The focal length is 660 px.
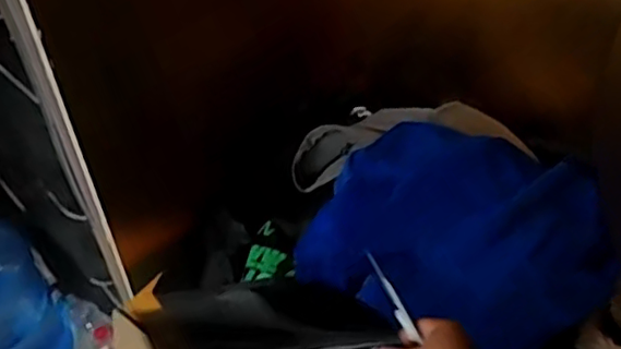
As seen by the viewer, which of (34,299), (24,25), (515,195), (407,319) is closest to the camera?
(407,319)

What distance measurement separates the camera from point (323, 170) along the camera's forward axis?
3.829 feet

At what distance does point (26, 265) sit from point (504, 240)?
3.191ft

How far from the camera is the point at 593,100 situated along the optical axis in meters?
1.04

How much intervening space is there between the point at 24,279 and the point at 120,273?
0.29 m

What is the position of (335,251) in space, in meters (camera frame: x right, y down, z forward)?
(0.036, 0.109, 0.927)

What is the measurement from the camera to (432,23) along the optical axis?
1.26 metres

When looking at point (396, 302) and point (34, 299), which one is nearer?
point (396, 302)

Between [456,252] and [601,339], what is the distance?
0.34 metres

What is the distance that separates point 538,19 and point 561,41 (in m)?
0.05

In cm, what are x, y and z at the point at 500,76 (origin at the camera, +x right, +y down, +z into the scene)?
(34.7, -17.8, 119.6)

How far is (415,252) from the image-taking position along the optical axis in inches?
35.65

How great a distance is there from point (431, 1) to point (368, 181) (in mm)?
445

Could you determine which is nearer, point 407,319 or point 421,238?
point 407,319

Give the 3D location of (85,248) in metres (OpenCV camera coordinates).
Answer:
(-0.427, 0.140, 1.260)

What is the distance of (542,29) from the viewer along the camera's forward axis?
41.36 inches

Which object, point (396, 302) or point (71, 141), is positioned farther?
point (71, 141)

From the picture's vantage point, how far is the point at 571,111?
3.604 feet

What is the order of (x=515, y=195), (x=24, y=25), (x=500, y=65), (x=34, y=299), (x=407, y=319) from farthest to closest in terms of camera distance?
1. (x=34, y=299)
2. (x=500, y=65)
3. (x=515, y=195)
4. (x=24, y=25)
5. (x=407, y=319)

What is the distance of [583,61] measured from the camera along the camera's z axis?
1.01 m

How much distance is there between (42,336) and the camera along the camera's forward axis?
141.4cm

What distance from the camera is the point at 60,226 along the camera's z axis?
1.26 metres

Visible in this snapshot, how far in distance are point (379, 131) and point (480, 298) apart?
1.145 ft
